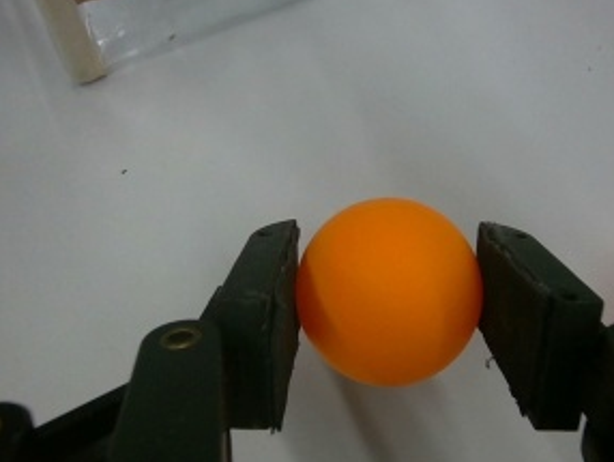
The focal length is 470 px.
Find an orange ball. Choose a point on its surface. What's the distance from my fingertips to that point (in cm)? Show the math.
Where the fingertips would meet: pixel (386, 258), depth ≈ 11.2 cm
Orange ball: pixel (389, 291), depth ≈ 7.3 cm
Ahead = object depth − fingertip depth = 7.3 − 11.2 = -3.9 cm
Right of the fingertips ≈ -0.2 cm
Down from the fingertips ≈ 0.3 cm
Total distance = √(ahead² + right² + down²) = √((-3.9)² + (-0.2)² + 0.3²) = 3.9 cm
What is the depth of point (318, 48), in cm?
16.8
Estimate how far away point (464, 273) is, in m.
0.081
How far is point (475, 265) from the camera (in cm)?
8.8
